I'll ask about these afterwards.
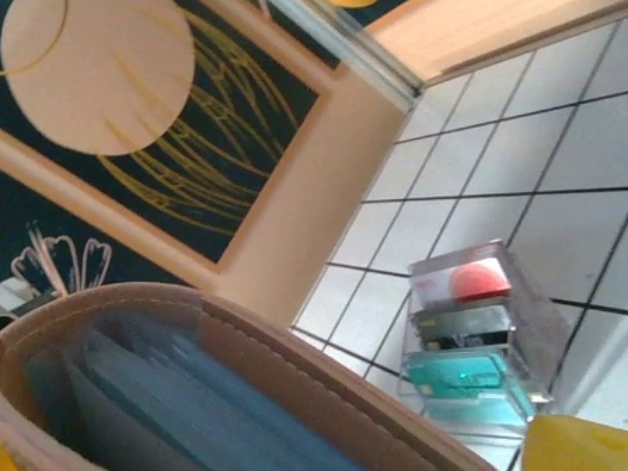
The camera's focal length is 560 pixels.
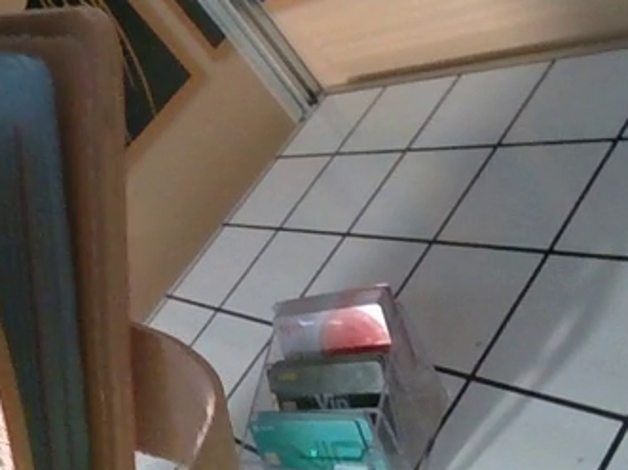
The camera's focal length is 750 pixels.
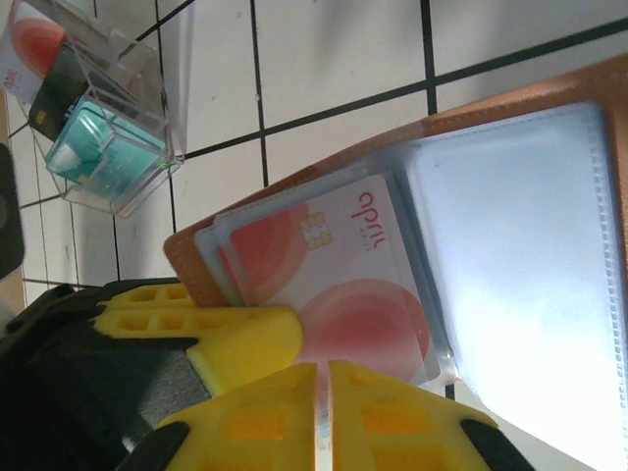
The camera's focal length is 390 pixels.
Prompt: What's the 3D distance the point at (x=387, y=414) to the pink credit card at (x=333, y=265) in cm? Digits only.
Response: 6.3

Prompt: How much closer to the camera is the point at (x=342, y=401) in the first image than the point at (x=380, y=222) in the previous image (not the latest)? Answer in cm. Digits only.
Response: 55.4

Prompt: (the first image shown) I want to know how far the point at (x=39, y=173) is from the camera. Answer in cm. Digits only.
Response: 69.1

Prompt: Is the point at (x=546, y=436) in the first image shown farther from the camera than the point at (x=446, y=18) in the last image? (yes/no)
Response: No

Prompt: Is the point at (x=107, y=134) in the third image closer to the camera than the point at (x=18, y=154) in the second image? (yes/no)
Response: No

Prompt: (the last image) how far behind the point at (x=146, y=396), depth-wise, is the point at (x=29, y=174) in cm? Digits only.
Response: 37.8

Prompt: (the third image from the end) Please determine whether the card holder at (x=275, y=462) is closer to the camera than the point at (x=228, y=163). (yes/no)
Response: Yes

